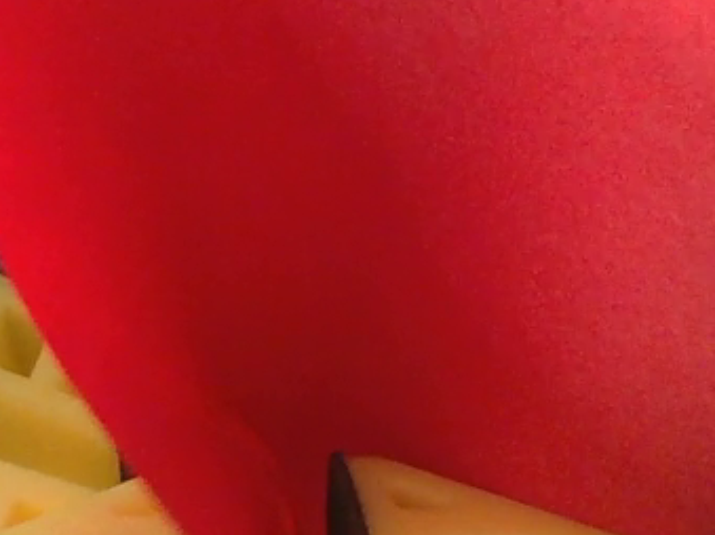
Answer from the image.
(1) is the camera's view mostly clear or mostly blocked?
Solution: It's mostly blocked by something right up close.
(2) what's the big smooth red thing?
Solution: Can't tell what it is, only a plain red surface is in view.
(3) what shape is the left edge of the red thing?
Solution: gently curved, slanting
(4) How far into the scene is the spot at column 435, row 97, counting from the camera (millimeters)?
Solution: 75 mm
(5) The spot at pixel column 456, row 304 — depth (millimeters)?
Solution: 80 mm
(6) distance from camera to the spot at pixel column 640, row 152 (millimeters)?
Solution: 64 mm
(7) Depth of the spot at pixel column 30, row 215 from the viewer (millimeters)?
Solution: 72 mm
